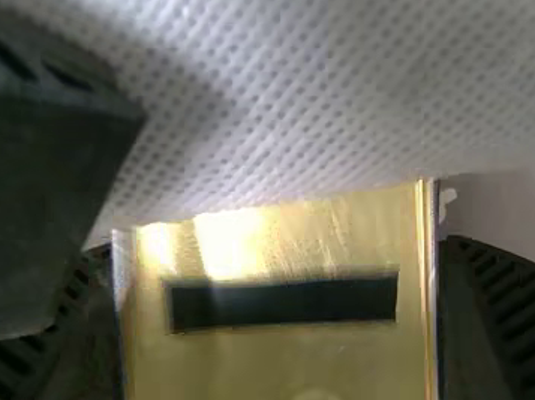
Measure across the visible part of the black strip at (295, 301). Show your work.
Actual size ≈ 3.7 cm
Edge pixels: (170, 307), (396, 297)
Apparent size = √((396 - 170)² + (307 - 297)²) = 226 px
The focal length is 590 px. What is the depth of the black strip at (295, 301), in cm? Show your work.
Distance = focal length · actual size / apparent size = 590 · 3.7 / 226 = 9.7 cm
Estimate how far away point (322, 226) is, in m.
0.10
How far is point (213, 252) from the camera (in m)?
0.10
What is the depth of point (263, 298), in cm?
9.6
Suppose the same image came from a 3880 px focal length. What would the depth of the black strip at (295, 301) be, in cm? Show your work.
Distance = focal length · actual size / apparent size = 3880 · 3.7 / 226 = 63.5 cm
